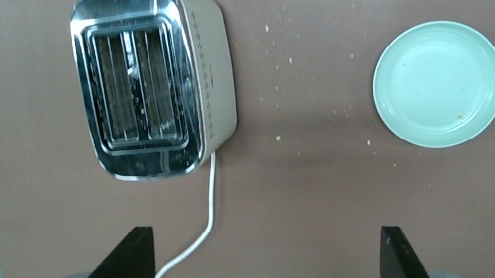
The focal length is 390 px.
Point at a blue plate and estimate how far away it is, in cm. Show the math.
Position in the image: (439, 77)
Edge pixels: (439, 21), (439, 147)
Size in the image = 147 - 21 = 126 px
Actual size: about 20.0 cm
Distance from the camera = focal length * actual size / size in the image = 390 * 20.0 / 126 = 61.9 cm
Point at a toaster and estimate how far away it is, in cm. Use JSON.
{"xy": [149, 45], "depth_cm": 50.7}
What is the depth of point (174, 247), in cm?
70.9
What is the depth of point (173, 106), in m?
0.477
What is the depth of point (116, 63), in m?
0.488
